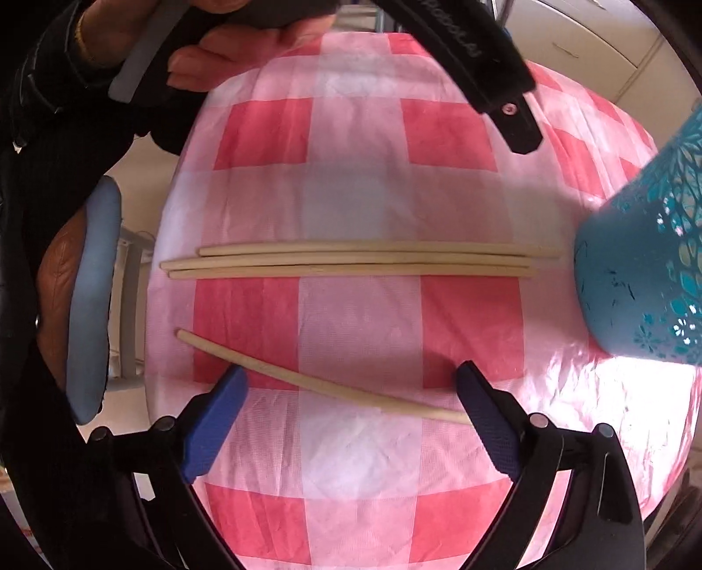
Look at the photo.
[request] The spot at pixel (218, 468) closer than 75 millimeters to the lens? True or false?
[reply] false
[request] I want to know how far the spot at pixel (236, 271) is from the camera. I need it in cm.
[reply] The spot at pixel (236, 271) appears at a camera distance of 11.3 centimeters.
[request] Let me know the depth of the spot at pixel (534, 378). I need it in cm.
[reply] Measured from the camera, the spot at pixel (534, 378) is 10.5 centimeters away.
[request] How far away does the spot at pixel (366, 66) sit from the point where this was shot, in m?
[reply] From the viewpoint of this photo, the spot at pixel (366, 66) is 0.132 meters away.
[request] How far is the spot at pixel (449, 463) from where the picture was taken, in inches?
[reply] The range from the camera to the spot at pixel (449, 463) is 3.9 inches.
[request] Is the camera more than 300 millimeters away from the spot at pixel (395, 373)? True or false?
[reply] false
